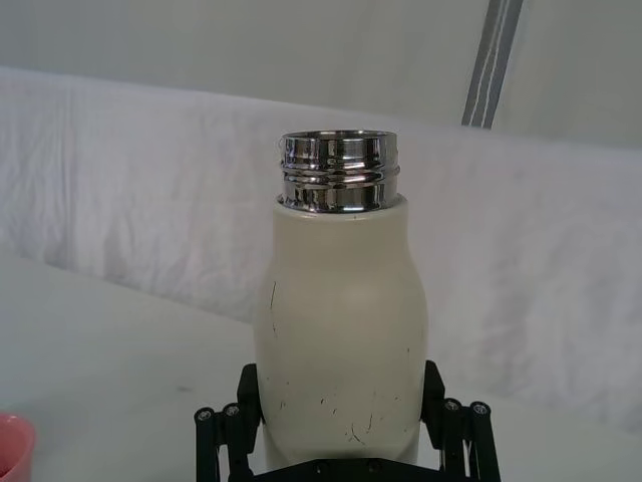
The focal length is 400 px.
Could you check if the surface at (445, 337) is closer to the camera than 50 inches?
yes

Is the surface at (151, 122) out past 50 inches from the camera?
no

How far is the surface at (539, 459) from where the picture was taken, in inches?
That's 15.2 inches.

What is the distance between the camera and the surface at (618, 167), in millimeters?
I'd say 460 millimeters.

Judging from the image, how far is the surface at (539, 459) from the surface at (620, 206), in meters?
0.304 meters or so.

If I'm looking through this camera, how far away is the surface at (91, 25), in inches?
34.9 inches.

